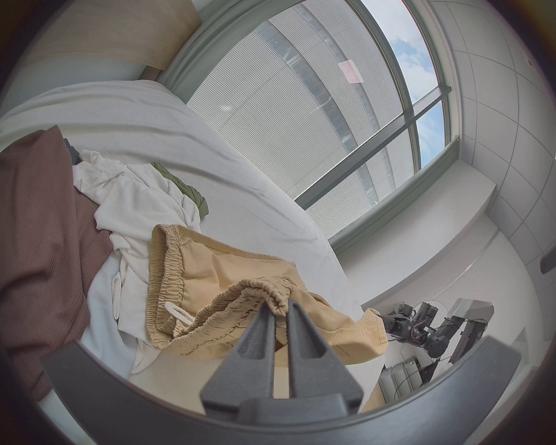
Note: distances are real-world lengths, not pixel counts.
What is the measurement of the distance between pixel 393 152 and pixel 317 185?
37.27 inches

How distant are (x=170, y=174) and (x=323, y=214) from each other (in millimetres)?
1532

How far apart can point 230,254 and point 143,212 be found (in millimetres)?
199

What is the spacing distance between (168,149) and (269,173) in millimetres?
992

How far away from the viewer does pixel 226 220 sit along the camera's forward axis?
0.405 m

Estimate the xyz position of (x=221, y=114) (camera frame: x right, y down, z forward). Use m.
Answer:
(-0.402, -0.778, 0.892)

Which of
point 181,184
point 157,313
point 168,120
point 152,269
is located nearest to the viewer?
point 157,313

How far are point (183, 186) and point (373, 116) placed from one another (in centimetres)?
168.0

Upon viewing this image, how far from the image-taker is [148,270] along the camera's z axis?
149mm

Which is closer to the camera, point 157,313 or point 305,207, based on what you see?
point 157,313

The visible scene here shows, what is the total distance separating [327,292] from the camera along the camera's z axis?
0.637 meters

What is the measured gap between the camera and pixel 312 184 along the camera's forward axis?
1490mm

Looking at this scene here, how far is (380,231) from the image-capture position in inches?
71.88

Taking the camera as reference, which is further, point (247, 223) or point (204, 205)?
point (247, 223)

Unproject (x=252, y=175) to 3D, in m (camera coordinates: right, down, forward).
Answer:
(-0.147, -0.279, 0.863)

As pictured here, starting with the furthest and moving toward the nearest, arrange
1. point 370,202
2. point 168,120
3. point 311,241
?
point 370,202 → point 311,241 → point 168,120

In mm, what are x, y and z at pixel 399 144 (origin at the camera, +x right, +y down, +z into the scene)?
(1302, -841, 1210)

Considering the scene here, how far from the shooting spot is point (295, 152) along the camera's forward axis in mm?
1221

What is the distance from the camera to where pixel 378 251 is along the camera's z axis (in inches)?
69.54

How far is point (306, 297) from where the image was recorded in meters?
0.111

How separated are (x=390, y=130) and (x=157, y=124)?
181.8 cm

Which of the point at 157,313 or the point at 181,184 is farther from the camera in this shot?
the point at 181,184

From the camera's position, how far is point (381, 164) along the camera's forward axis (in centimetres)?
133.6
